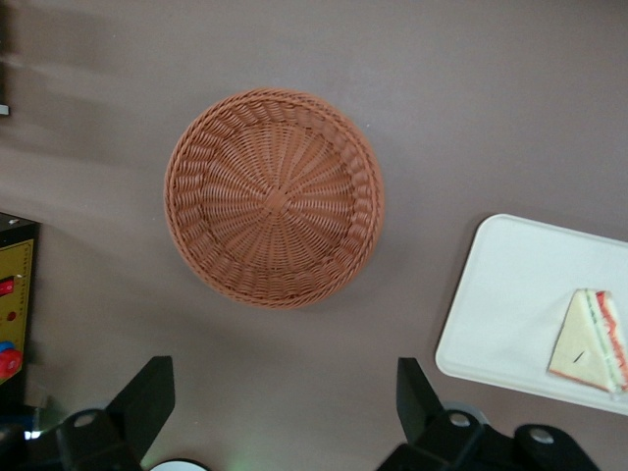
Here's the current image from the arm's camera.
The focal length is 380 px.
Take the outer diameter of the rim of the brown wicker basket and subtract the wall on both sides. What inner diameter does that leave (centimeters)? 27.4
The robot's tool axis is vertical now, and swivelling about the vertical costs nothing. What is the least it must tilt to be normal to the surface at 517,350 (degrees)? 0
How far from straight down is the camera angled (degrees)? 12
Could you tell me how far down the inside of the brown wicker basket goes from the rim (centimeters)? 4.5
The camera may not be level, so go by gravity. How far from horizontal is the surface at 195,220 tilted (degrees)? 53
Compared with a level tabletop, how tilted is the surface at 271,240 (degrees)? 1
